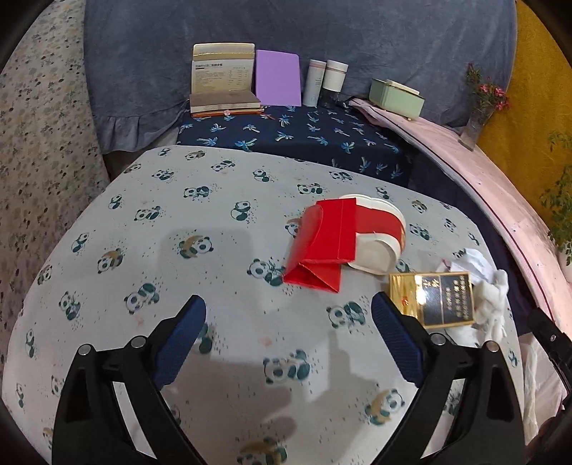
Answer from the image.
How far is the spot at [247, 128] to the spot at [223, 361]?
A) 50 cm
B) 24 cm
A
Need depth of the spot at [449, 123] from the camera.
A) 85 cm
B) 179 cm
A
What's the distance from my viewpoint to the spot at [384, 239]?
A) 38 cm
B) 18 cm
B
